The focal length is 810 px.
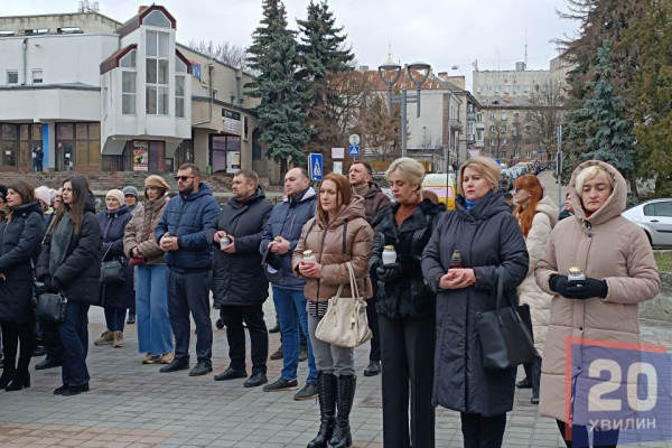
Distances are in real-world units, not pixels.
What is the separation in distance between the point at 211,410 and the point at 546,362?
3.57 meters

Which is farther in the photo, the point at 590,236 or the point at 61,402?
the point at 61,402

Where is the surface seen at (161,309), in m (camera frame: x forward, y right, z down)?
(9.61, -2.07, 1.02)

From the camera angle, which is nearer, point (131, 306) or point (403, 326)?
point (403, 326)

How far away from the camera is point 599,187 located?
4.94 metres

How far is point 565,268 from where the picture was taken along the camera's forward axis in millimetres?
4973

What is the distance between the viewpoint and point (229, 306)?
8.56 meters

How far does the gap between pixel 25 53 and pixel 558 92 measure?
44879mm

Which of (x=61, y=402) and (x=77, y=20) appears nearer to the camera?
(x=61, y=402)

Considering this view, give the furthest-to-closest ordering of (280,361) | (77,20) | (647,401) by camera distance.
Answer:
(77,20) > (280,361) > (647,401)

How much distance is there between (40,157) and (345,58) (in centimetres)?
2190

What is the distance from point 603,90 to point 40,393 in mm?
33997

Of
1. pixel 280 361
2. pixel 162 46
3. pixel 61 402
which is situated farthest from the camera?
pixel 162 46

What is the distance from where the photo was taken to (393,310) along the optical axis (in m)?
5.61

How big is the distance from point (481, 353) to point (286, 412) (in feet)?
9.81

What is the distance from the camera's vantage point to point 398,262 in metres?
5.51

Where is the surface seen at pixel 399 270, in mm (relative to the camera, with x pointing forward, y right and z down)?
(5461, 427, 314)

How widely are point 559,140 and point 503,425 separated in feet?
60.7

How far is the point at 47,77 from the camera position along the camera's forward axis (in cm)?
5509

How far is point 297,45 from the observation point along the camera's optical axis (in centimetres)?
5662

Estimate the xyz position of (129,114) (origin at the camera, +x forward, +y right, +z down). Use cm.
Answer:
(5053, -1291, -682)

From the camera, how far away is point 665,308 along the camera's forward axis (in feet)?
41.3

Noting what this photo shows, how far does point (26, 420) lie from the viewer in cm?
728
